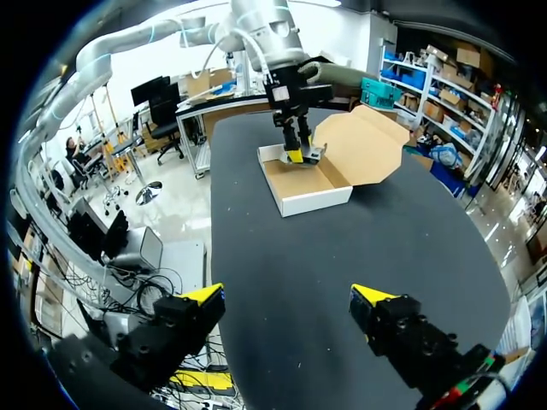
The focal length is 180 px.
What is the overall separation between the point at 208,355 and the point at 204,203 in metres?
1.189

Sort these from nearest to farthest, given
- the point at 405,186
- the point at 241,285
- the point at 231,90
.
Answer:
1. the point at 241,285
2. the point at 405,186
3. the point at 231,90

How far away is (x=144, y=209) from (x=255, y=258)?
1822mm

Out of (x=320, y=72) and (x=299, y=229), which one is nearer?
(x=299, y=229)

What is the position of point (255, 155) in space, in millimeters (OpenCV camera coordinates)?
(-81, -174, 472)

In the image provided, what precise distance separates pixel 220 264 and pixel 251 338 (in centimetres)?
12.6

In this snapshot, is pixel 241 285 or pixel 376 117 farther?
pixel 376 117

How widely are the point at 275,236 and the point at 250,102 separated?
1354 millimetres

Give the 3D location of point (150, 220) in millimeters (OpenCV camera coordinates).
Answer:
(-1252, 19, 1329)

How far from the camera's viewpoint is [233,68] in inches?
51.82

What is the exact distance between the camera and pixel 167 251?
98.5 centimetres

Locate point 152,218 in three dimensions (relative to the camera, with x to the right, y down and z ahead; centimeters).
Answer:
(-124.4, -0.5, 134.8)

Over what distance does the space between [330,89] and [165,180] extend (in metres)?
2.081

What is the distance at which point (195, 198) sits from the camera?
1.494 meters

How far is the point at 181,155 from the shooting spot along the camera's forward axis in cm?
196.8

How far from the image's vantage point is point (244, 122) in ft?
2.168

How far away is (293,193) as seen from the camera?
14.54 inches

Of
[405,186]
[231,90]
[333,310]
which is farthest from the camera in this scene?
[231,90]

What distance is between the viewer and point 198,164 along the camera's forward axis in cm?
162.4

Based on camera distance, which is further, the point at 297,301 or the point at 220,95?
the point at 220,95

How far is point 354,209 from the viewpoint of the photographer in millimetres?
345

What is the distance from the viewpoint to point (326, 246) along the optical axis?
0.289m

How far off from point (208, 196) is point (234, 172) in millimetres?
1213
